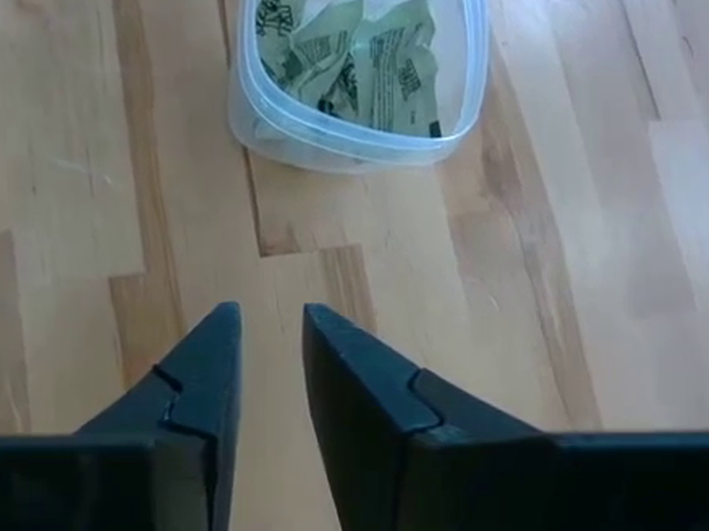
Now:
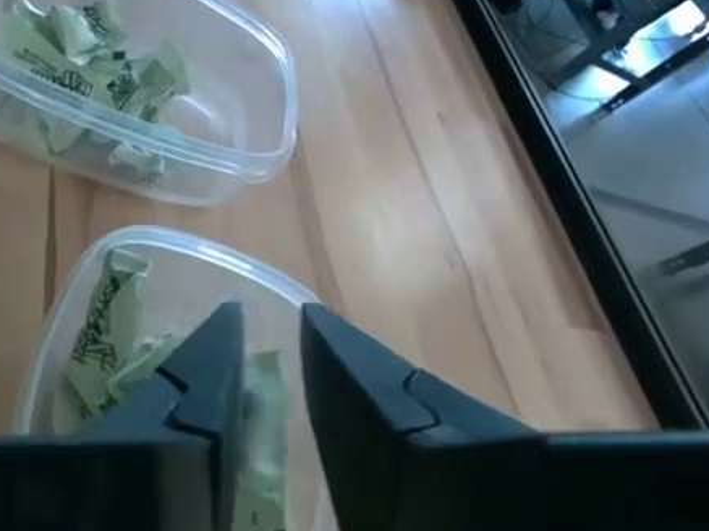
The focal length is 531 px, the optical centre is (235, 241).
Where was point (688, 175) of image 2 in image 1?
out of view
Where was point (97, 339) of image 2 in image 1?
out of view
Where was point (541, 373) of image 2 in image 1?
[682, 49]
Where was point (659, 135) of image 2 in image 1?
out of view
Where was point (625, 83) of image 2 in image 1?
out of view
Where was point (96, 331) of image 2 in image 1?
out of view
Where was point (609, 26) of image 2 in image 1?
out of view
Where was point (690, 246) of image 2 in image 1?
out of view
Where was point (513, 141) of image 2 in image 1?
out of view
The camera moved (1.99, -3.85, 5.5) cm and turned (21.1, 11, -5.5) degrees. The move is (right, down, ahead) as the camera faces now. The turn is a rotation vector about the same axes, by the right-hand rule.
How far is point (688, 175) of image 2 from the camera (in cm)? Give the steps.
In image 1: out of view, so can't triangulate
Estimated depth ≈ 301.5 cm
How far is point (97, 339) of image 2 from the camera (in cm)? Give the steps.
In image 1: out of view, so can't triangulate
Estimated depth ≈ 14.4 cm
